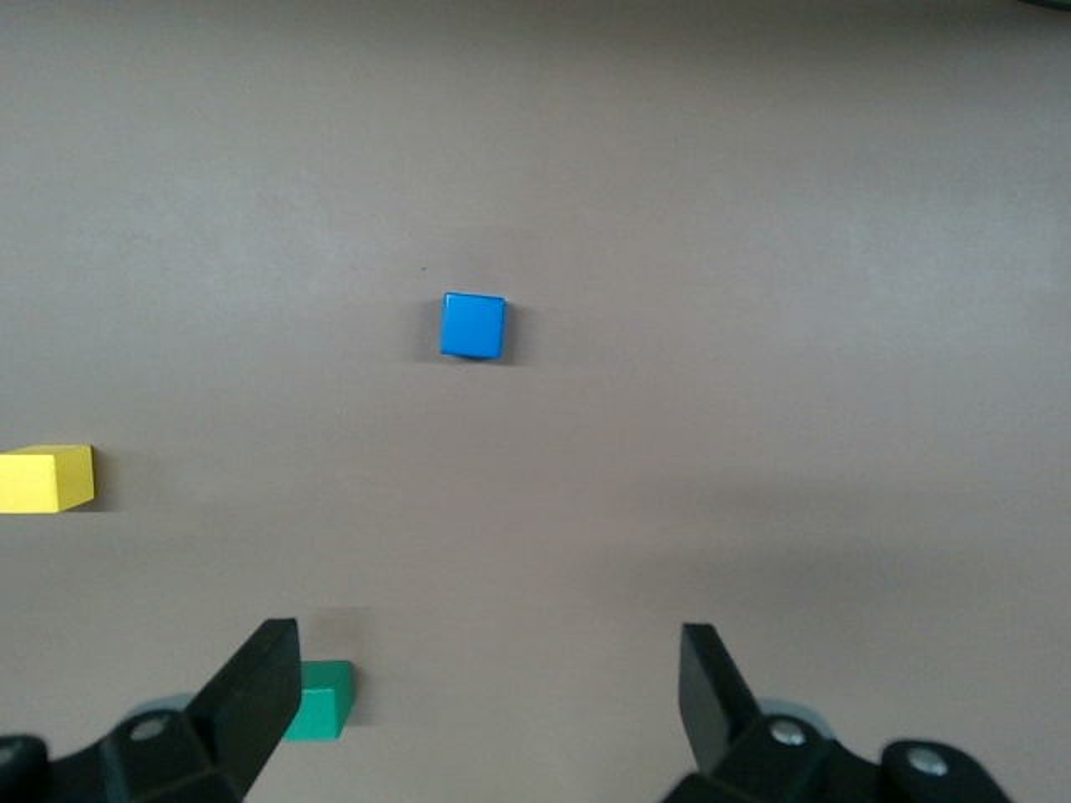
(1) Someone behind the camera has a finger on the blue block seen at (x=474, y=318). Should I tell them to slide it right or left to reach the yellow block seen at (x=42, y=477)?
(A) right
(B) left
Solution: (B)
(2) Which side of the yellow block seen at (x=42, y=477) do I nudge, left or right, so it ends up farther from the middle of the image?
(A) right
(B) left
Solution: (A)
